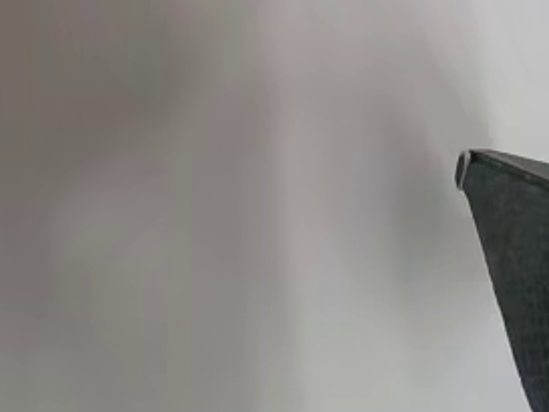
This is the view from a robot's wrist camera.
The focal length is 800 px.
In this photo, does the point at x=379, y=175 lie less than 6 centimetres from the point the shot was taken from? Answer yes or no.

No.

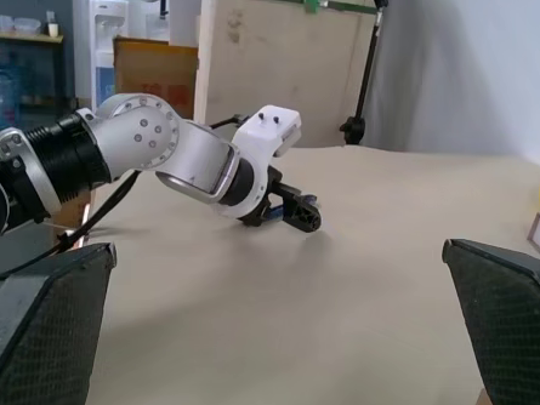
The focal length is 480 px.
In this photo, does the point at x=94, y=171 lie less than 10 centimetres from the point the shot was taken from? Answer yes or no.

No.

